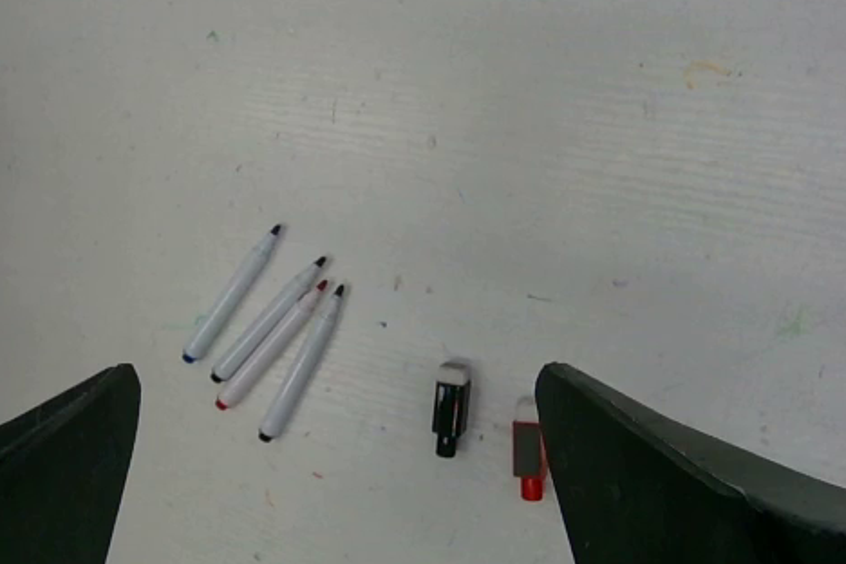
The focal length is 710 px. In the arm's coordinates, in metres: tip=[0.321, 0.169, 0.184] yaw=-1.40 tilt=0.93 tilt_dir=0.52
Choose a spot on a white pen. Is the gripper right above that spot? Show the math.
White pen: pixel (315, 346)
Going straight down, the gripper lands at: (508, 291)
Offset right in the picture ≈ -0.090 m
Offset up in the picture ≈ -0.028 m
Picture right, in the arm's axes = (cos(yaw), sin(yaw)) = (cos(-1.40), sin(-1.40)) = (0.170, -0.985)
Picture up, in the arm's axes = (-sin(yaw), cos(yaw)) = (0.985, 0.170)
Move = offset right × picture right + offset up × picture up = -0.090 × (0.170, -0.985) + (-0.028) × (0.985, 0.170) = (-0.043, 0.084) m
Target = tip + move = (0.321, 0.169) + (-0.043, 0.084) = (0.278, 0.253) m
Distance to move = √((-0.043)² + 0.084²) = 0.094 m
Lined up (within 0.02 m)? 0.094 ≥ 0.02, so no
